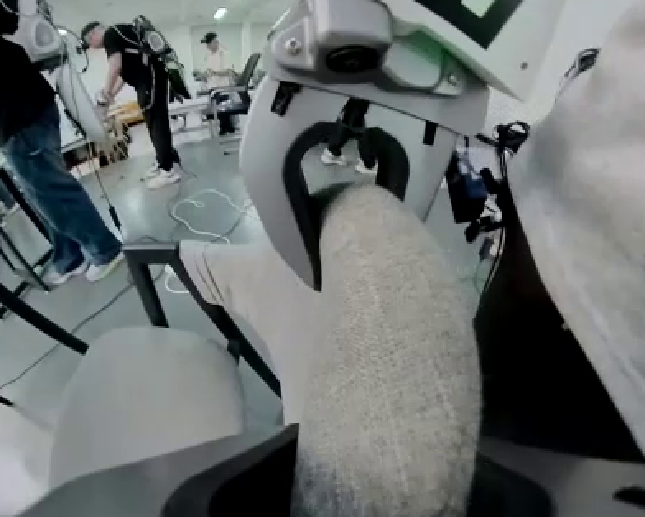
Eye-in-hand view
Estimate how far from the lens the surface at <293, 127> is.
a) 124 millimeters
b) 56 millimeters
a) 124 millimeters
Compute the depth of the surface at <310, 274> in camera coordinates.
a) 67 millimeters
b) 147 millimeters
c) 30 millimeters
b) 147 millimeters
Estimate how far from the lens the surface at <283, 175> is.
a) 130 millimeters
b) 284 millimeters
a) 130 millimeters
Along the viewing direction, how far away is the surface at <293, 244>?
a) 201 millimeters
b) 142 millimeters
b) 142 millimeters
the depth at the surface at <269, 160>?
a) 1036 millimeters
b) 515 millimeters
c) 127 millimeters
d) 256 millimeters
c) 127 millimeters
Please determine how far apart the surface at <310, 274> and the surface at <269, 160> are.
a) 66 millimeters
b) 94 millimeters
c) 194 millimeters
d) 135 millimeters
a) 66 millimeters
